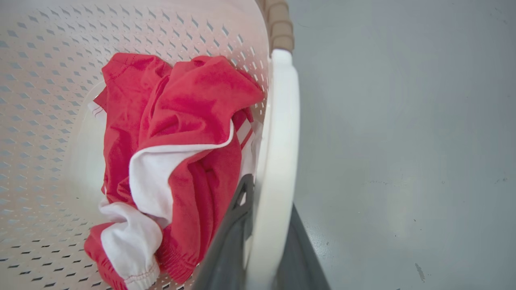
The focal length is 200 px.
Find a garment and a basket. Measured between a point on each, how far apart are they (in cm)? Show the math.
Garment: at (174, 112), depth ≈ 11.4 cm
Basket: at (63, 36), depth ≈ 16.7 cm
Difference across the image ≈ 14.9 cm
Depth difference = 16.7 - 11.4 = 5.3 cm
Distance = √(difference across the image² + depth difference²) = √(14.9² + 5.3²) = 15.8 cm
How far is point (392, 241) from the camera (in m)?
0.19
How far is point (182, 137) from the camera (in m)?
0.11
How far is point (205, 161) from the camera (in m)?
0.13
